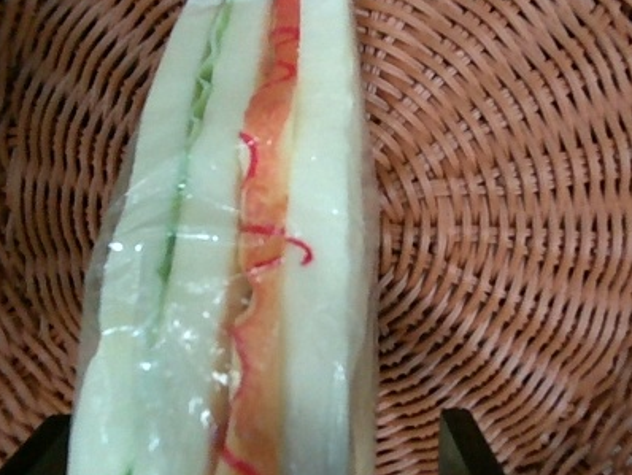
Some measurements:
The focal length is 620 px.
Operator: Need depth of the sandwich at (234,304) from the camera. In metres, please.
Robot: The sandwich at (234,304) sits about 0.114 m away.
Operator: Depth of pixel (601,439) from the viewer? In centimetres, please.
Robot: It's roughly 19.1 cm from the lens.
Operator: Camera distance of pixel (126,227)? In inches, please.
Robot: Around 5.1 in.
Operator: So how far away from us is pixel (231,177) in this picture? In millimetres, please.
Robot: The depth is 128 mm.
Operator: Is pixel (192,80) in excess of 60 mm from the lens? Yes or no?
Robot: Yes.
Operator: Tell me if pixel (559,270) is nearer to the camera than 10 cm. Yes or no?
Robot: No.
